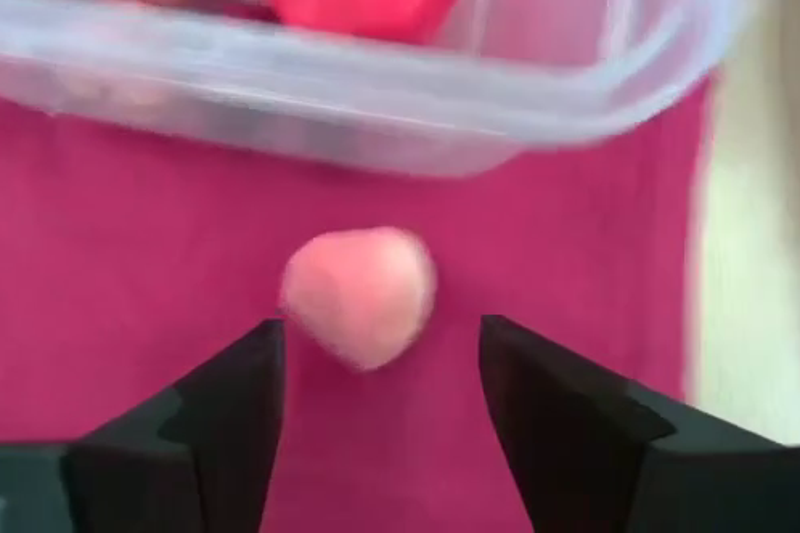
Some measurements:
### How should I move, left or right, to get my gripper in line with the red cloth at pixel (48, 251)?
left

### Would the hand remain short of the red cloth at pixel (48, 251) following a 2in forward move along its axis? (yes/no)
no

